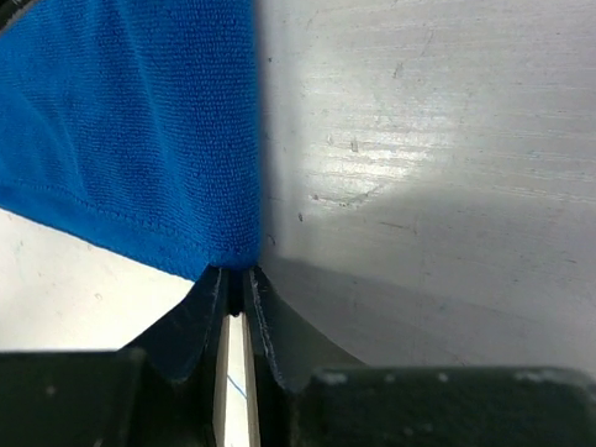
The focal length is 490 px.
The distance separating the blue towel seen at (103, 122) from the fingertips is sixty-eight millimetres.
